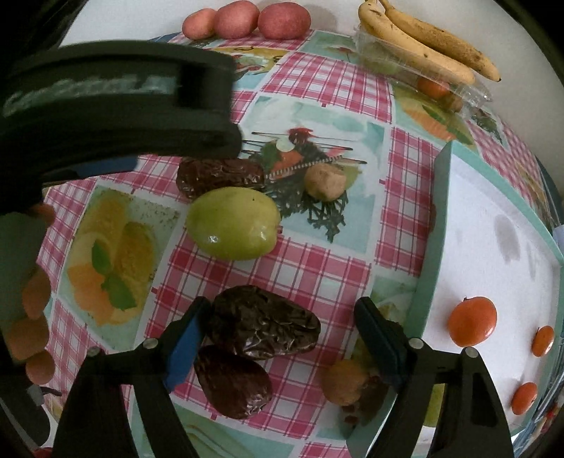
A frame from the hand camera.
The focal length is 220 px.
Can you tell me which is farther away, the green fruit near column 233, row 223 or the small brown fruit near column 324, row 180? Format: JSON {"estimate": "small brown fruit"}
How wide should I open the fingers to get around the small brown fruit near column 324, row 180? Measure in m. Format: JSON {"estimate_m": 0.025}
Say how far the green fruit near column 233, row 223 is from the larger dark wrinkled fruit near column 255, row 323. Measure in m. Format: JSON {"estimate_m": 0.046}
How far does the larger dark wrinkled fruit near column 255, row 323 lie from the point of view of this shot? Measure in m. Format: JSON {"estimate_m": 0.090}
